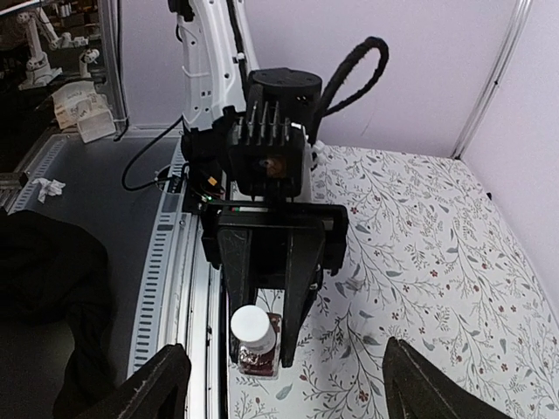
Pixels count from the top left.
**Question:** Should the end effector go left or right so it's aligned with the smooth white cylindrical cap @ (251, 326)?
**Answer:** Left, as far as I can tell.

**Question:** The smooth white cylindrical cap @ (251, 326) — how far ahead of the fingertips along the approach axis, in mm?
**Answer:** Close to 19 millimeters.

